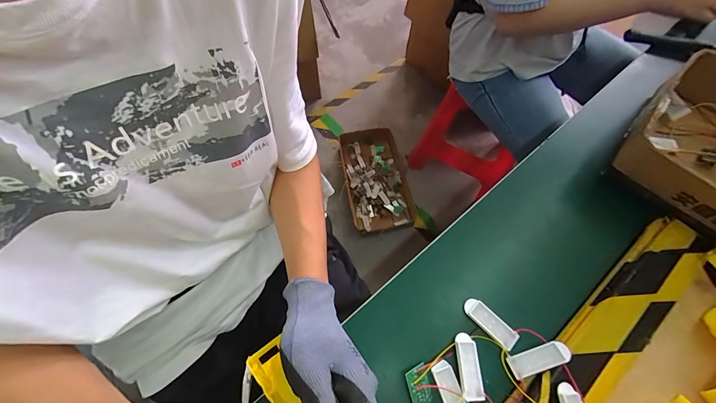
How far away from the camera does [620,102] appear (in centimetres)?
52.8

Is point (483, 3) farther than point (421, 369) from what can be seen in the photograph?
Yes

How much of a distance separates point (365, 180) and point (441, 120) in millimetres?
357

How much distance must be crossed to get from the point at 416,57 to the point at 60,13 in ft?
4.64

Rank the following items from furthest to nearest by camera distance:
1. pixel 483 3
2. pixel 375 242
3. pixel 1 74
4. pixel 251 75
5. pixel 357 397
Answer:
pixel 375 242, pixel 483 3, pixel 251 75, pixel 357 397, pixel 1 74

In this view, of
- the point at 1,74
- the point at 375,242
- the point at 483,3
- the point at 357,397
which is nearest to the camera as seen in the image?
the point at 1,74

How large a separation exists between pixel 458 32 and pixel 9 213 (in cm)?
86.0

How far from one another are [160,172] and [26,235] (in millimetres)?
100

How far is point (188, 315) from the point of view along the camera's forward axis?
39.4 centimetres

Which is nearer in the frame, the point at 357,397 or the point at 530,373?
the point at 357,397

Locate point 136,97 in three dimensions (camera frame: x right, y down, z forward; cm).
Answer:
(-15.9, -7.5, 22.4)

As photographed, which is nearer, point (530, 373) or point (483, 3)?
point (530, 373)

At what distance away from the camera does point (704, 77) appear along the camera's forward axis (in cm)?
36.2

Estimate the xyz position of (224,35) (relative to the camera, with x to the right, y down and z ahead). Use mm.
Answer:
(-98, -122, 229)

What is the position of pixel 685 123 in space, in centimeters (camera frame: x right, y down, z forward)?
(43.8, -10.5, 41.8)

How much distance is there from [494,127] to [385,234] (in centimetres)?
51.9

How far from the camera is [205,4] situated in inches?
8.37

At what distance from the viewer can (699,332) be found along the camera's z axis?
30.6 cm

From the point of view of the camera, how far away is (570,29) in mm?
652

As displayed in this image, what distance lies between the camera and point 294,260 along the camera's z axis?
327 millimetres

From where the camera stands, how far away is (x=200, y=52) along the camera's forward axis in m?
0.23

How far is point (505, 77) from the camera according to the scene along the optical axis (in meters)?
0.74

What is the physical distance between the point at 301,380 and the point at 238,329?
0.21 m
